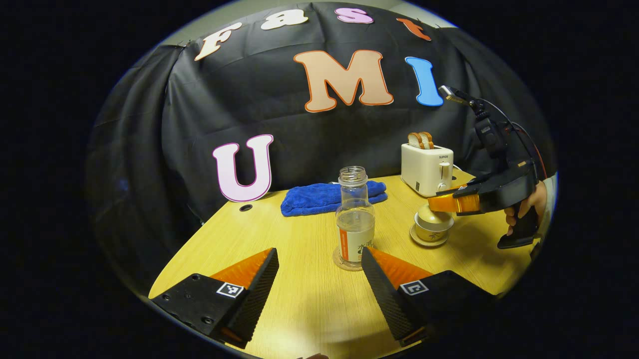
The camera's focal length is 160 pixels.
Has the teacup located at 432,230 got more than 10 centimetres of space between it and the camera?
yes
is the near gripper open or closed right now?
open
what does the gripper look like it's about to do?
probably grasp the clear bottle
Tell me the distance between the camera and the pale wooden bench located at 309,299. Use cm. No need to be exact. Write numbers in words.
eighteen centimetres
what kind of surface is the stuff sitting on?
a light wood tabletop
